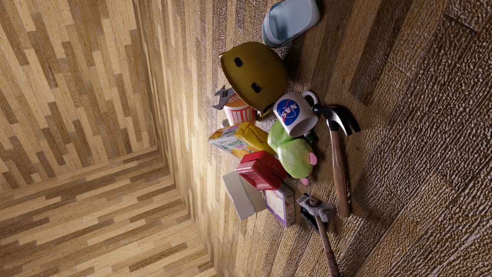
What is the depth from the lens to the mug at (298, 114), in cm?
95.1
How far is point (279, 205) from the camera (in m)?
1.270
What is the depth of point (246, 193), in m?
1.431
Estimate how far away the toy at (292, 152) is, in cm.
104.1
